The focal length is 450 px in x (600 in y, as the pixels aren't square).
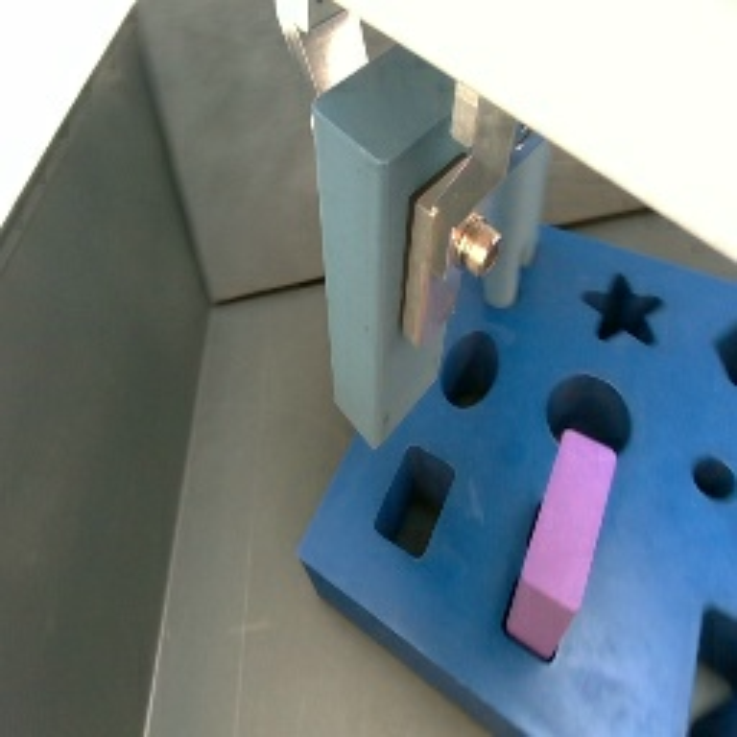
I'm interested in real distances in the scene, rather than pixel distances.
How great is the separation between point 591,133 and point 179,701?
0.285 m

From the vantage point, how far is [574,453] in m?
0.179

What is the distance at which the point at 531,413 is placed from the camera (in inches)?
9.77

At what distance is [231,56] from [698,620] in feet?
1.350

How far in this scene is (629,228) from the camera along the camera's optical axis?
1.215 ft

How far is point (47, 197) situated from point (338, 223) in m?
0.233

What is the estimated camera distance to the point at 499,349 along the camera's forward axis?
10.71 inches

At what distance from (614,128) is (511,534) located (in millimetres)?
178

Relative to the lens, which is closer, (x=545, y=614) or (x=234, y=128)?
(x=545, y=614)

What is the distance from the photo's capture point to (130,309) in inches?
12.35

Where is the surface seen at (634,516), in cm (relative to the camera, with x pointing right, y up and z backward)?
(13.1, -5.2, -21.3)

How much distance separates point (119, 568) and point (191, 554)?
0.046 metres

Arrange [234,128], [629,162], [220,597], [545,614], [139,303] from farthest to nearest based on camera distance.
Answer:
[234,128] → [139,303] → [220,597] → [545,614] → [629,162]

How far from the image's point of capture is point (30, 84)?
33.9cm

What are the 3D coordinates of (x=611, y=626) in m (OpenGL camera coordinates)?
(0.109, -0.083, -0.193)

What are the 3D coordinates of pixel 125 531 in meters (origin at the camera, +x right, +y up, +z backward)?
(-0.141, -0.072, -0.269)

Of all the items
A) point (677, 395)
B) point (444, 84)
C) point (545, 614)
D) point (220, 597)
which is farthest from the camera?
point (220, 597)

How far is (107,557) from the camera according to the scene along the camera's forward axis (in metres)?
0.255

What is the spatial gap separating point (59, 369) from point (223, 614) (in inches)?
5.63

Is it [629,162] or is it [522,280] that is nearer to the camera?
[629,162]

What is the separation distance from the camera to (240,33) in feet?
1.202

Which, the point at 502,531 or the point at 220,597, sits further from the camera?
the point at 220,597

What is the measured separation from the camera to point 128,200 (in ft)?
1.092
